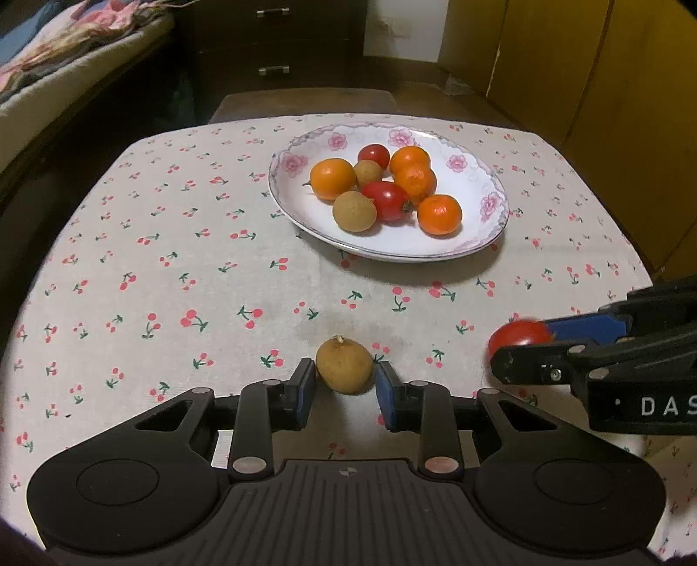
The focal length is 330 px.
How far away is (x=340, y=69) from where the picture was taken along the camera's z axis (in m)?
0.871

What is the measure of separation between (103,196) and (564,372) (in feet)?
1.321

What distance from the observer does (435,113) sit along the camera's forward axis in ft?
3.521

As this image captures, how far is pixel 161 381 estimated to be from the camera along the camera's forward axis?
0.532 feet

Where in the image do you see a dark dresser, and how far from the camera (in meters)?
(279, 48), 0.771 meters

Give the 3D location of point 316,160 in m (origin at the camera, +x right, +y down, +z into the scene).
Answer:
(-0.028, -0.120, 0.276)

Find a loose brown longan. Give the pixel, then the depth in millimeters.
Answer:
(344, 366), 148 millimeters

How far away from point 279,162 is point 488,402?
9.03 inches

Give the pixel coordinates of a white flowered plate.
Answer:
(475, 237)

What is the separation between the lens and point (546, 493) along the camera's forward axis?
4.6 centimetres

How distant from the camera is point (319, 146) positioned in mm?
277

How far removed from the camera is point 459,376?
0.588 ft

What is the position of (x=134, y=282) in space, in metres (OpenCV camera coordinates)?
(-0.155, -0.008, 0.200)

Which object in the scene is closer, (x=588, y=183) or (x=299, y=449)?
(x=299, y=449)

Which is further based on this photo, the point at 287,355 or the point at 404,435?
the point at 287,355

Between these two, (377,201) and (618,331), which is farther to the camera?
(377,201)

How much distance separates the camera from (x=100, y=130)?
1.172ft

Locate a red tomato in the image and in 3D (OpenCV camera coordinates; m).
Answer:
(519, 338), at (0.085, 0.022, 0.145)

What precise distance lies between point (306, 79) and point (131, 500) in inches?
43.69

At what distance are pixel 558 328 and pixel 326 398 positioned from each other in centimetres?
13.3

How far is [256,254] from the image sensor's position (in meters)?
0.223
